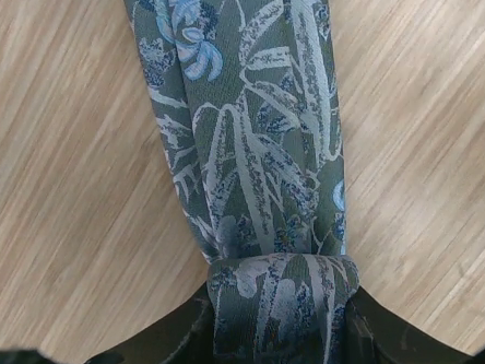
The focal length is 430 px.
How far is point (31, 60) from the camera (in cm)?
13.0
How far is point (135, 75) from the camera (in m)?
0.132
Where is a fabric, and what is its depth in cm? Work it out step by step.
Location: (232, 30)
Edges: (176, 187), (342, 170)
Span in pixels = sqrt((342 - 176)^2 + (187 - 170)^2) = 167 px
True span: about 5.3 cm
Depth = focal length * true span / span in pixels = 430 * 5.3 / 167 = 13.6 cm
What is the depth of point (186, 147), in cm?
13.3
